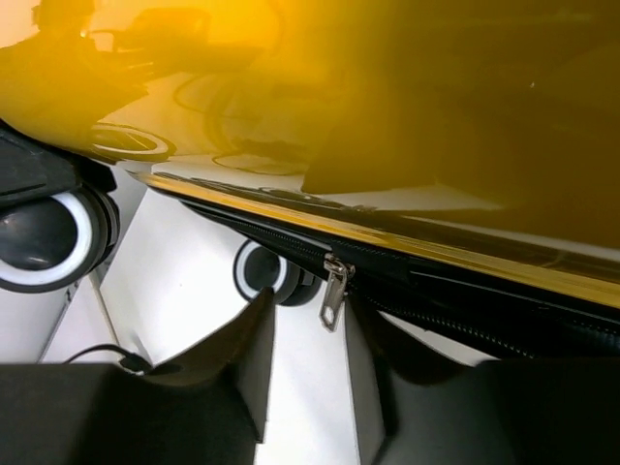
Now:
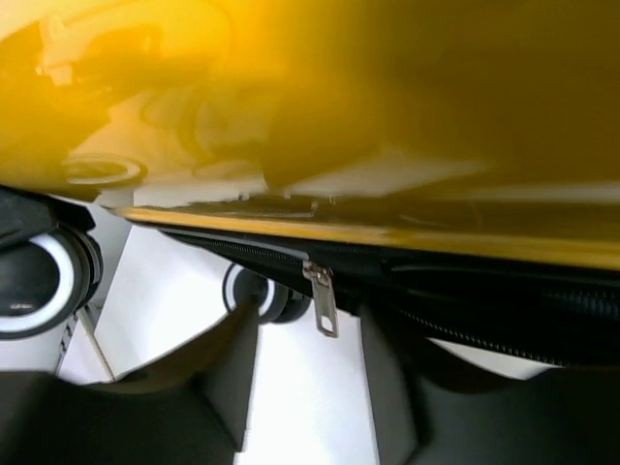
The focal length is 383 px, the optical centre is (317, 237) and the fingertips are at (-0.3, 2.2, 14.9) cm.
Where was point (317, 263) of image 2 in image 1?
[340, 258]
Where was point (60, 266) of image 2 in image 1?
[79, 226]
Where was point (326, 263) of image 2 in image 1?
[350, 260]
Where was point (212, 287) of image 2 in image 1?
[222, 258]
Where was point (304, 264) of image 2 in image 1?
[326, 256]
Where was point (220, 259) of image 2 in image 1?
[239, 235]
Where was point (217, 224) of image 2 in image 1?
[242, 206]
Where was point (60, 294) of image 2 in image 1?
[77, 253]
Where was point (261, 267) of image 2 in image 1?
[282, 251]
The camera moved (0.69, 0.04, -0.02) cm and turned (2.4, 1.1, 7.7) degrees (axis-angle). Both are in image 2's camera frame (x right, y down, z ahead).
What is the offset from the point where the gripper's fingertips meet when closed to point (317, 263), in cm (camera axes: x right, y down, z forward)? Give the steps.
Match in image 1: (340, 258)
Lens distortion: small
With the camera's turn undone = (340, 258) rotated by (-2.4, -1.1, -7.7) degrees = (336, 271)
Shift in x = 336 - 317 = 19 px
Pixels from centre = 336 - 317 = 19 px
Depth = (focal length * move right - pixels from centre * move ahead) / shift = (383 * 0.69 - 19 * (-0.02)) / 19 = (264.27 - (-0.38)) / 19 = 264.65 / 19 = 13.9 cm
Right of the camera = (x - centre x) * depth / focal length = (317 - 317) * 13.9 / 383 = 0.0 cm
Down from the camera = (y - centre y) * depth / focal length = (263 - 237) * 13.9 / 383 = 0.9 cm
From the fingertips = (right, down, depth) - fingertips = (0.0, 0.9, 13.9) - (-0.3, 2.2, 14.9) = (0.3, -1.3, -1.0) cm
Would closing now pinch that exact spot? maybe
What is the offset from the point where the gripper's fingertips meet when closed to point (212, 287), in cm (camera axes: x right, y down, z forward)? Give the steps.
Match in image 1: (222, 258)
Lens distortion: small
With the camera's turn undone = (222, 258) rotated by (-2.4, -1.1, -7.7) degrees = (219, 287)
Shift in x = 219 - 212 = 7 px, too small to triangulate
Estimated depth ≈ 38.2 cm
Right of the camera = (x - centre x) * depth / focal length = (212 - 317) * 38.2 / 383 = -10.5 cm
Down from the camera = (y - centre y) * depth / focal length = (287 - 237) * 38.2 / 383 = 5.0 cm
From the fingertips = (right, down, depth) - fingertips = (-10.5, 5.0, 38.2) - (-0.3, 2.2, 14.9) = (-10.2, 2.8, 23.3) cm
Would closing now pinch that exact spot? no
